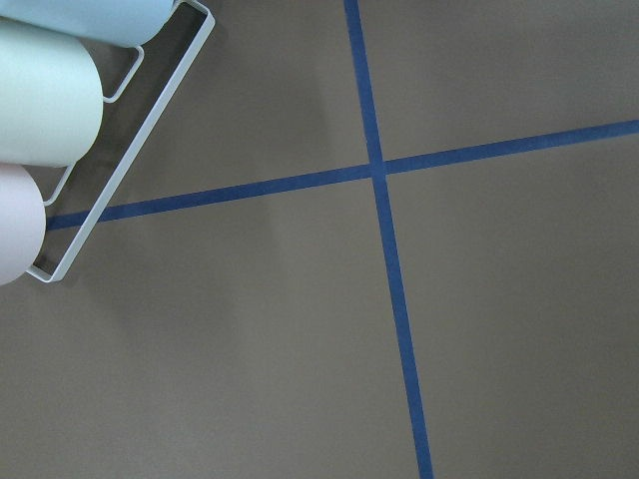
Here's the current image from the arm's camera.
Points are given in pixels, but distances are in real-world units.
**distance from the point at column 563, row 416 to the point at column 282, row 464?**
0.205 meters

**Estimate the camera's range to the point at column 46, row 332.**
0.340 meters

**what is distance between the point at column 46, row 332 and the point at column 609, row 195**
0.417 meters

**Can you tell how far the point at column 89, row 421 is from the camera?**
0.341 meters

**Depth reading at the point at column 609, row 195?**
0.327 meters

**How far away does the point at column 282, row 464 sit from the point where this was shot?**
0.337 meters

**how far the point at column 487, row 168 from the point at column 542, row 166**
0.038 meters

**Let me know the depth of the point at column 487, row 168.**
0.329 meters

